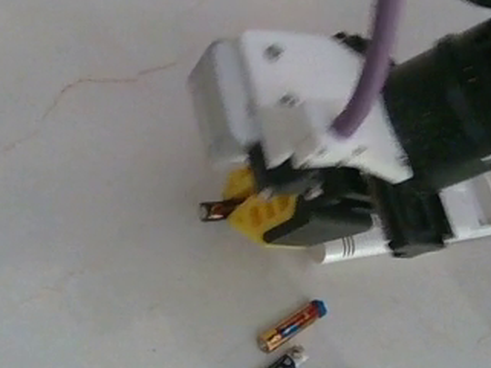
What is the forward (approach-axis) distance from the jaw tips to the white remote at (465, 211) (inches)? Around 10.6 in.
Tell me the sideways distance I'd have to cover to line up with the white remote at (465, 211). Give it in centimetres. Right: 14.7 cm.
